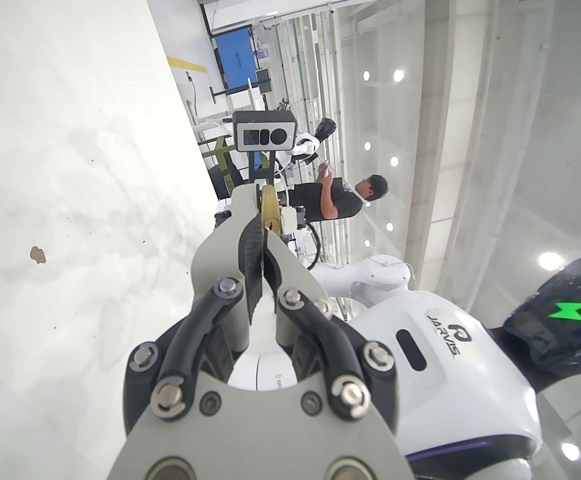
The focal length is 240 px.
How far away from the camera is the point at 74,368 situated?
0.560 feet

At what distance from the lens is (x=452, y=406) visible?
12.81 inches

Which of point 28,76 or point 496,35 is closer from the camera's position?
point 28,76

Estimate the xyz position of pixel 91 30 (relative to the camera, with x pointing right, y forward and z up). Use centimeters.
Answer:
(-25.8, 26.0, 27.6)

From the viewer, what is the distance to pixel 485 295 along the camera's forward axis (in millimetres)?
3792

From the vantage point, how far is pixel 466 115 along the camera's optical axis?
10.719 ft

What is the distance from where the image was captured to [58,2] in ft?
0.668

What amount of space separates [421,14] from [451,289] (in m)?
4.429

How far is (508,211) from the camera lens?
10.508 ft

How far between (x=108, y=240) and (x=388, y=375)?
0.942 feet

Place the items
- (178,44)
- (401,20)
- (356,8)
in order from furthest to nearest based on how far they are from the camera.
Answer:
(356,8) → (401,20) → (178,44)

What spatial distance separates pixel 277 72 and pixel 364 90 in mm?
1922

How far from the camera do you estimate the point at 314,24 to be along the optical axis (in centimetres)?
461.7

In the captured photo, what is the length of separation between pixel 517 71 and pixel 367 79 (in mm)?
2846

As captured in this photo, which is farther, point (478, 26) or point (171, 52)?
point (478, 26)

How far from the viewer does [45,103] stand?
184 mm

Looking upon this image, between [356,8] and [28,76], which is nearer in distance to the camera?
[28,76]

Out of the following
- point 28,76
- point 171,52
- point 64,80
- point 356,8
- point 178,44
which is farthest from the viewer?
point 356,8

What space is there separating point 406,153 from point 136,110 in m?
5.016

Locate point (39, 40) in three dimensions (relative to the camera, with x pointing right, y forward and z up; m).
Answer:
(-0.240, 0.178, 0.192)

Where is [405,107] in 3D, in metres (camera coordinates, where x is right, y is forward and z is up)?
(2.021, 4.225, 2.330)

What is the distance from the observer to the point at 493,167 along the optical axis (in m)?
3.262
